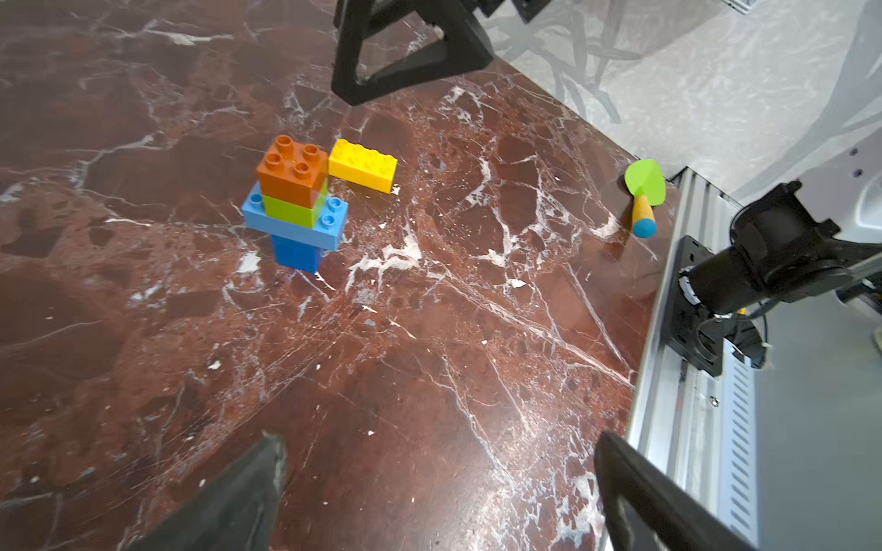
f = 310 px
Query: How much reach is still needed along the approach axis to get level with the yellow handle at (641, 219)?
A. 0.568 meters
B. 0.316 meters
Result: B
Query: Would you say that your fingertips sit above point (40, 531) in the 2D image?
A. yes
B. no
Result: A
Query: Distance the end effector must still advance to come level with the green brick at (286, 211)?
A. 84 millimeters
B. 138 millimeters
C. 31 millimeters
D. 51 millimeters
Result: B
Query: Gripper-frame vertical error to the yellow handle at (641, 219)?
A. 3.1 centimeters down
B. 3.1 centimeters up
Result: A
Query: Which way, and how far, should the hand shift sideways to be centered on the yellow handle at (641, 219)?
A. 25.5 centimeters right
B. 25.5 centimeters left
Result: A
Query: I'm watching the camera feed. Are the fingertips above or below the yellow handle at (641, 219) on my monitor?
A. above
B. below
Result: B
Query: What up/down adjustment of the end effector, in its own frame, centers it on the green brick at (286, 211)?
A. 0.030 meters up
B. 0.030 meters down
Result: A
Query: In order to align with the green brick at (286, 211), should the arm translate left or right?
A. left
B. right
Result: A
